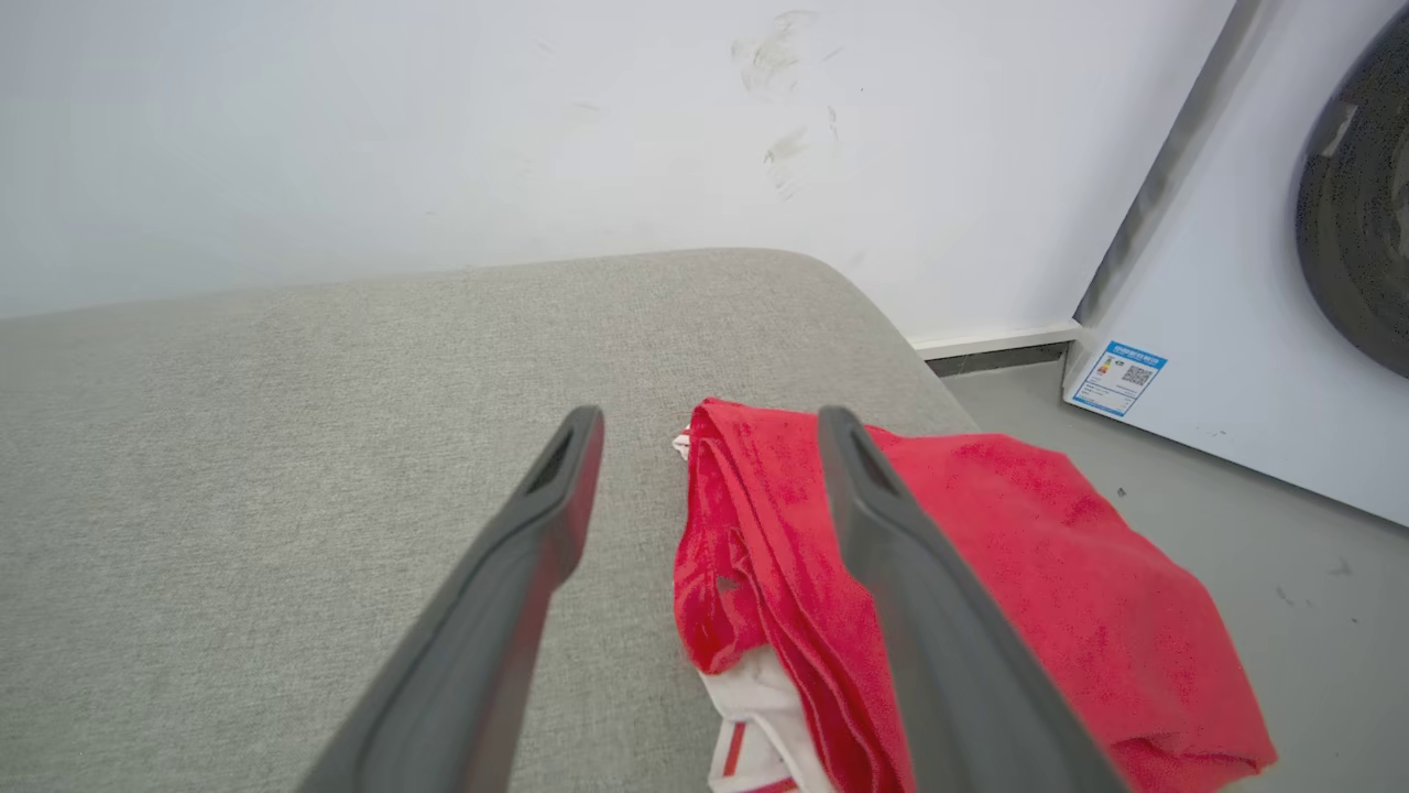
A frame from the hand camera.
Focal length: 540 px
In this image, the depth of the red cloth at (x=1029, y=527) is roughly 196 mm.
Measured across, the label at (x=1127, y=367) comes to 82 mm.
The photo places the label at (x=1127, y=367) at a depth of 779 mm.
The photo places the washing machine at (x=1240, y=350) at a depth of 701 mm.
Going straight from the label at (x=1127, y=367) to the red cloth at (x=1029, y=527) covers 780 mm.
